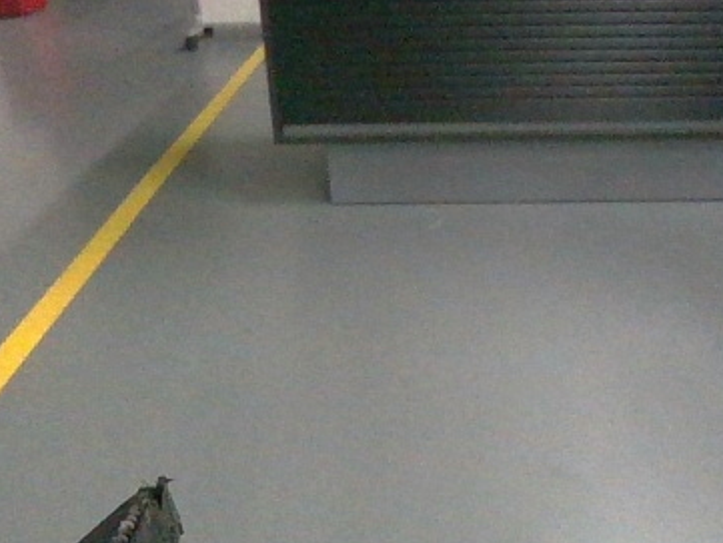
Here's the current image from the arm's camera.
Q: How much distance separates the camera from the surface at [107, 533]?
A: The z-distance from the camera to the surface at [107, 533] is 0.3 ft.
Q: What's the spatial distance between the surface at [107, 533] and the surface at [493, 5]?
A: Taking depth into account, the surface at [107, 533] and the surface at [493, 5] are 4.9 ft apart.
Q: 3 ft — is the surface at [553, 39] closer than that to the camera? Return a boolean.
A: false
Q: In this picture, how far from the camera is the surface at [493, 5]?
A: The image puts the surface at [493, 5] at a depth of 4.8 ft.
Q: I need to know which of the surface at [543, 115] and the surface at [125, 541] is farther from the camera.
A: Of the surface at [543, 115] and the surface at [125, 541], the one farther from the camera is the surface at [543, 115].
Q: Which one is more in the foreground, the surface at [537, 451] or the surface at [497, 21]?
A: Of the surface at [537, 451] and the surface at [497, 21], the lower depth value goes to the surface at [537, 451].
